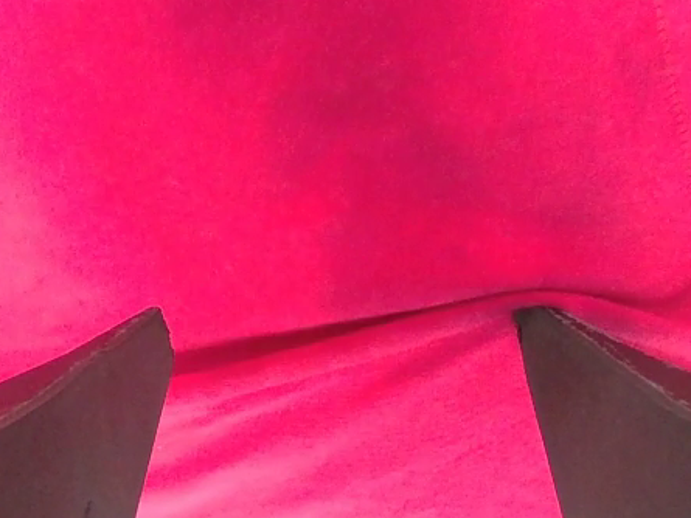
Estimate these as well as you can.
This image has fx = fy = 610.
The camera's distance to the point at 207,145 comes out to 0.140 metres.
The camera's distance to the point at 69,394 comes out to 0.096 metres.
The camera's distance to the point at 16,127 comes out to 0.144 metres.
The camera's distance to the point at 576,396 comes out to 0.115 metres.
